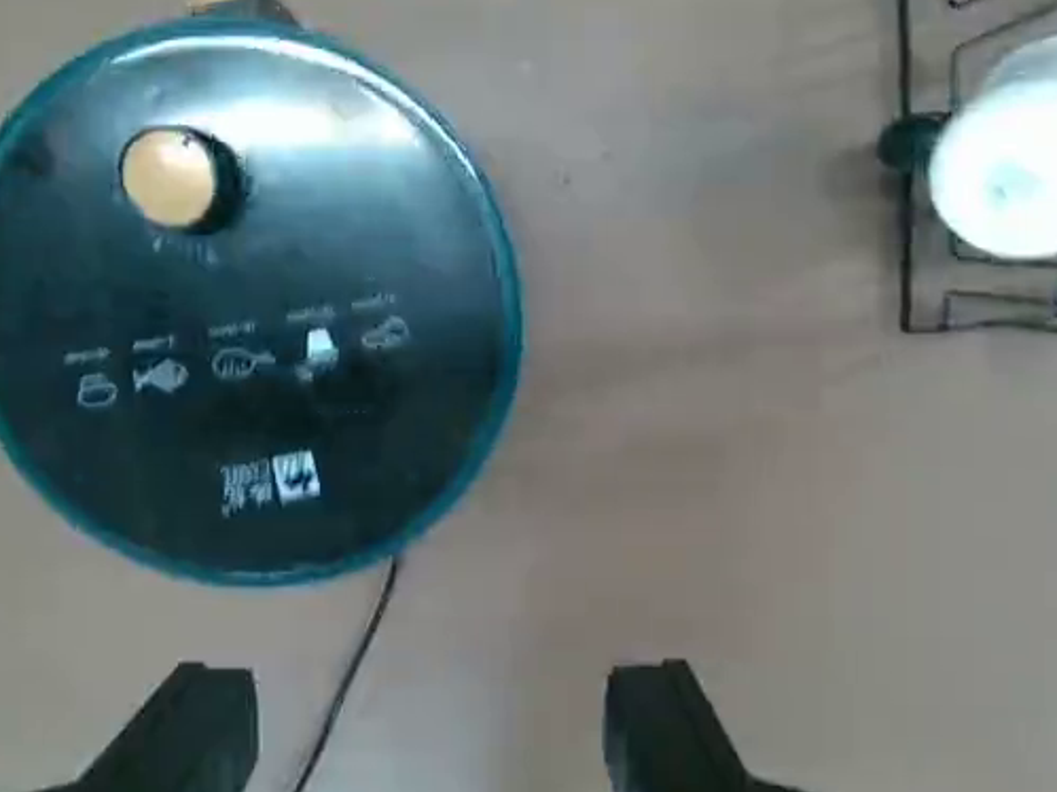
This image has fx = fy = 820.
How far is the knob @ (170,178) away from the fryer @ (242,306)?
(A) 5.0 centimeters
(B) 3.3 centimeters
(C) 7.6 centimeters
(A) 5.0 centimeters
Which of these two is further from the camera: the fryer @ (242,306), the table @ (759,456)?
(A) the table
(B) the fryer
(A) the table
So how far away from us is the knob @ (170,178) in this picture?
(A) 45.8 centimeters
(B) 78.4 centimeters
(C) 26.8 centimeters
(C) 26.8 centimeters
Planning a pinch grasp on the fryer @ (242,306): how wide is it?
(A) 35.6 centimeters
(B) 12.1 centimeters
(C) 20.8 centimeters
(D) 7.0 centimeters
(C) 20.8 centimeters
